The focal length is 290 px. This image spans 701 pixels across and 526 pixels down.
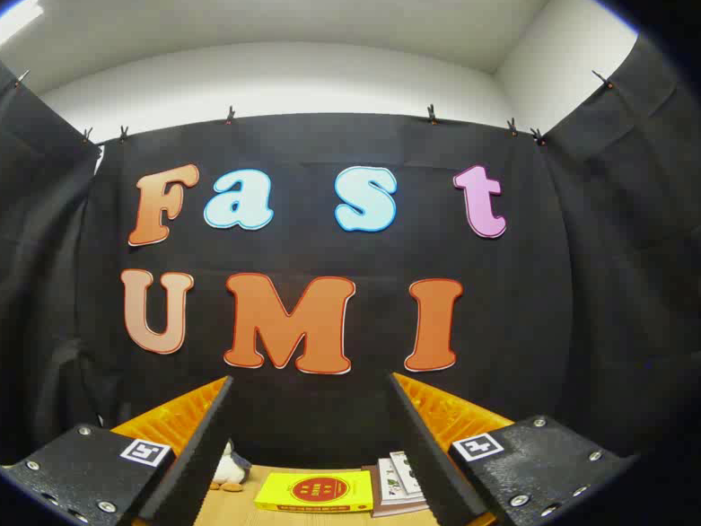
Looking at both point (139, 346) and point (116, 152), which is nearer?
point (139, 346)

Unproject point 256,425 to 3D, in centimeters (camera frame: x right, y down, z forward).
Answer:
(-26.3, 56.0, 72.4)

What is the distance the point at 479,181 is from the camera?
985mm

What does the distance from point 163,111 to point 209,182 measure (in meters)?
1.01

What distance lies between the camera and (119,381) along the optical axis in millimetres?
743

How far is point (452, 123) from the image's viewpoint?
3.552ft

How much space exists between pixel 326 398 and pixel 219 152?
1.05 m

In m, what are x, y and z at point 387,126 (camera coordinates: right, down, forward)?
(0.161, -0.614, 1.043)

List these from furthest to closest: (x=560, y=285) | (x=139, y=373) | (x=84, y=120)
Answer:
(x=84, y=120) > (x=560, y=285) > (x=139, y=373)

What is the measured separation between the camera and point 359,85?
1527mm

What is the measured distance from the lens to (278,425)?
2.388 feet

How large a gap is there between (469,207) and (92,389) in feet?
5.28

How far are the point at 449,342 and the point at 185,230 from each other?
93.7 centimetres

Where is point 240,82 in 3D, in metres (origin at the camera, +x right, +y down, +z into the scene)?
(-0.644, -1.304, 1.415)

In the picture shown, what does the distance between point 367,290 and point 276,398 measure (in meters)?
0.46

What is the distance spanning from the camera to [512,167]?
102.4 cm

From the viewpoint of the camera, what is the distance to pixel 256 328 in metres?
0.80

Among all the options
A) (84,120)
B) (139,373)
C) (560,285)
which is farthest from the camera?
(84,120)

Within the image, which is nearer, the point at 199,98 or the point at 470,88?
the point at 199,98

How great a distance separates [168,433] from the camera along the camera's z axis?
76 millimetres

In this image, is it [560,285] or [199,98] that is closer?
[560,285]

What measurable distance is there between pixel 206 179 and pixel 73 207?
24.91 inches

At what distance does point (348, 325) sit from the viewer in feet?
2.69
